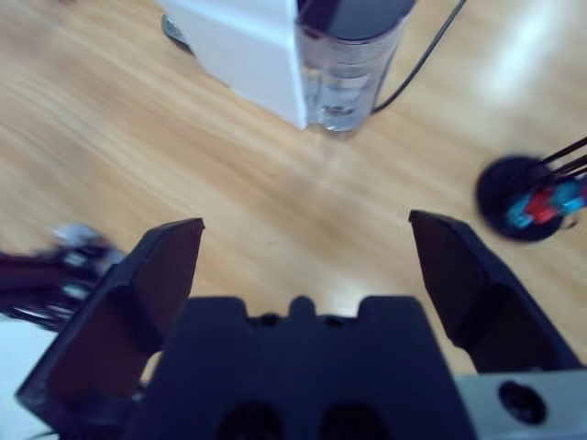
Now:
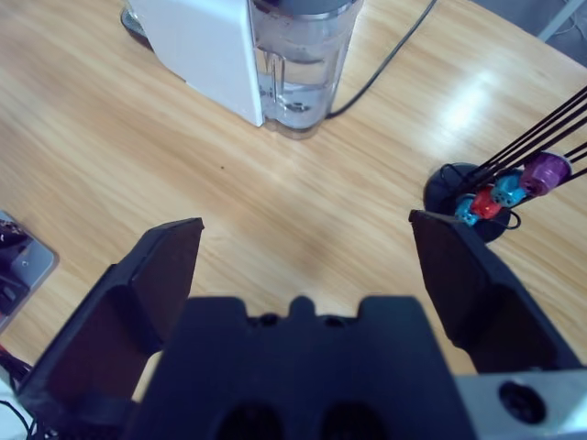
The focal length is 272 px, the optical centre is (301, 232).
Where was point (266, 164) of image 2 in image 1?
[311, 168]
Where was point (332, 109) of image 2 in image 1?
[377, 104]
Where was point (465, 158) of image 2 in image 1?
[521, 150]
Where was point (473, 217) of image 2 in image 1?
[526, 219]
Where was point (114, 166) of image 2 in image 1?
[174, 178]
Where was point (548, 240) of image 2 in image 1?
out of view
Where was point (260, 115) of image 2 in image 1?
[304, 121]
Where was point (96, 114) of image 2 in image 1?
[152, 128]
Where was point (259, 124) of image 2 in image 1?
[303, 128]
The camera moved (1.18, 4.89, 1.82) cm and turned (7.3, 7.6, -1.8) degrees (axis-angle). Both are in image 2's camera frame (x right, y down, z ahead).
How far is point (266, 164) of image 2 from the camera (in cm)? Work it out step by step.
In image 1: (311, 168)
Lens distortion: small
With the camera's turn undone = (311, 168) rotated by (-7.3, -7.6, 1.8) degrees = (276, 203)
Disparity in y = 203 - 164 = 39 px
Pixels from centre = 203 - 232 = -29 px
Depth = (focal length * move down - pixels from centre * move ahead) / disparity = (272 * 4.89 - (-29) * 1.82) / 39 = (1330.08 - (-52.78)) / 39 = 1382.86 / 39 = 35.5 cm
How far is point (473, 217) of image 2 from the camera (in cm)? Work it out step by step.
In image 1: (526, 219)
Lens distortion: small
With the camera's turn undone = (526, 219) rotated by (-7.3, -7.6, 1.8) degrees = (471, 259)
Disparity in y = 259 - 217 = 42 px
Pixels from centre = 259 - 232 = 27 px
Depth = (focal length * move down - pixels from centre * move ahead) / disparity = (272 * 4.89 - 27 * 1.82) / 42 = (1330.08 - 49.14) / 42 = 1280.94 / 42 = 30.5 cm
